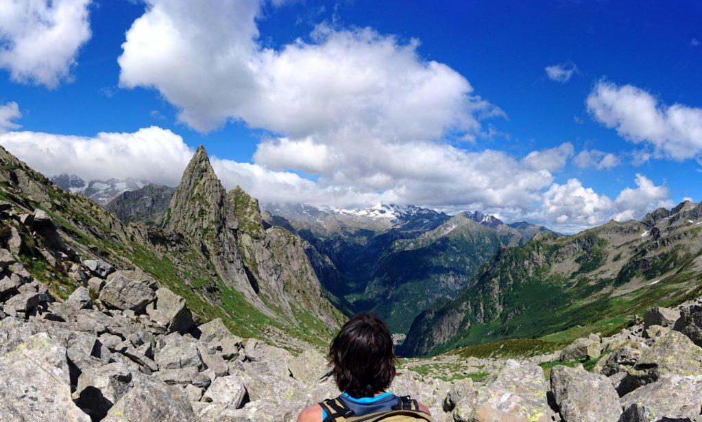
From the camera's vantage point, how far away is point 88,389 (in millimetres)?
11391

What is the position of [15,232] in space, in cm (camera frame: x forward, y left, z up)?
(2962, 2891, -189)

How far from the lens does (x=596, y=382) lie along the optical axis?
1415 centimetres

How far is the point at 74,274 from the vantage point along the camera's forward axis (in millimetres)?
30172

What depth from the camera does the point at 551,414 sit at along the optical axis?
14289mm

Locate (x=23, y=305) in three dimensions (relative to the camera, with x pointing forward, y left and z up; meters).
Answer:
(18.89, 17.98, -5.20)

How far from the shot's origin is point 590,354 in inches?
1252

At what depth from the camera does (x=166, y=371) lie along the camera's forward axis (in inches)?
707

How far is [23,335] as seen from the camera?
13.6 metres

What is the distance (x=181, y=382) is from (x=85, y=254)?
6027 cm

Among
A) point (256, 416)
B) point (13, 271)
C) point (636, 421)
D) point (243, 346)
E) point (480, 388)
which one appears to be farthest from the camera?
point (243, 346)

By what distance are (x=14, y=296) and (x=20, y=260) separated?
10622 mm

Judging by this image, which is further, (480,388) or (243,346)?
(243,346)

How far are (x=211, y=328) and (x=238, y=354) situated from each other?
7.68 metres

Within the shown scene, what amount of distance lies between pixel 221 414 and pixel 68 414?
16.1 ft

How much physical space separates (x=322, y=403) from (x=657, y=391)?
1312 cm

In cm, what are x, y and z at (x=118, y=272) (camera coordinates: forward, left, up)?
(3447, 2326, -612)

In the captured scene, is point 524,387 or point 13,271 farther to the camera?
point 13,271

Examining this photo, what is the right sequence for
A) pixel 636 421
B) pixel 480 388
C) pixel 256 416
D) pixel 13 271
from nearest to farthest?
pixel 636 421 → pixel 256 416 → pixel 480 388 → pixel 13 271

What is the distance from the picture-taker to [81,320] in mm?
20453

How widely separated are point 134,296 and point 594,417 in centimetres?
3139

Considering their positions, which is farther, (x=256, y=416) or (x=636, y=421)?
(x=256, y=416)
